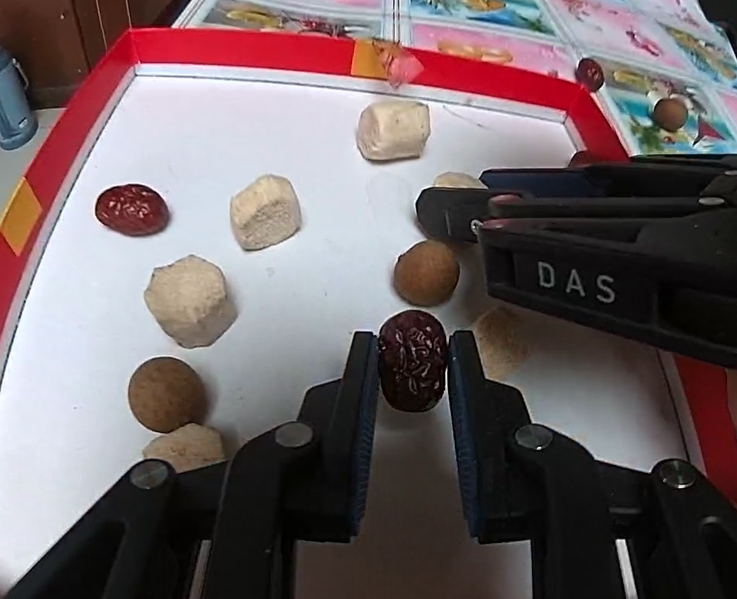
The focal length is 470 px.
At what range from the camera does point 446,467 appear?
0.138 m

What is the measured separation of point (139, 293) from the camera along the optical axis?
0.503 feet

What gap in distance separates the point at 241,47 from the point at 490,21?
0.211m

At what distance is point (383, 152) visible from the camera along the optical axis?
0.633ft

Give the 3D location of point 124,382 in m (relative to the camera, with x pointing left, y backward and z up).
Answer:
(0.078, -0.137, -0.029)

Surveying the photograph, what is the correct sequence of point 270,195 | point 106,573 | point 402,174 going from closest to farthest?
1. point 106,573
2. point 270,195
3. point 402,174

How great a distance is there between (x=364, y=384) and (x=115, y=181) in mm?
148

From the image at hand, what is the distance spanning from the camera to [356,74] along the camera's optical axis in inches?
8.84

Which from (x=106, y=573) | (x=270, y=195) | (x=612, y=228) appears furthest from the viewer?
(x=270, y=195)

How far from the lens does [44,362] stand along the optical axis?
0.134 m

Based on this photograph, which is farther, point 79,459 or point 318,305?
point 318,305

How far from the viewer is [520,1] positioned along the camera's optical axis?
349 mm

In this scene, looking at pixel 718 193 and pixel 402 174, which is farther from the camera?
pixel 402 174

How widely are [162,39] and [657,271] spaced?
0.792 feet

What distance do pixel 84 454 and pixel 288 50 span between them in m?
0.203

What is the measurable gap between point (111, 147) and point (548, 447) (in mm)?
208

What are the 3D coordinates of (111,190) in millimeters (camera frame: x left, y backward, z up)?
(98, -156, 37)

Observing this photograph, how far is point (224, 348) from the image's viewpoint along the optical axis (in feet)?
0.485

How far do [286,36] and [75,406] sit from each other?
0.191 meters

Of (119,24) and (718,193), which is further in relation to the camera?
(119,24)

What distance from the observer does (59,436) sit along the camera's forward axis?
0.123m

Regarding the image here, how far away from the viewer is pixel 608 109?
0.881 ft

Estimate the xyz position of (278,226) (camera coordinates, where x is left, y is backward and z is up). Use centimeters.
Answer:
(3.2, -16.4, 2.5)
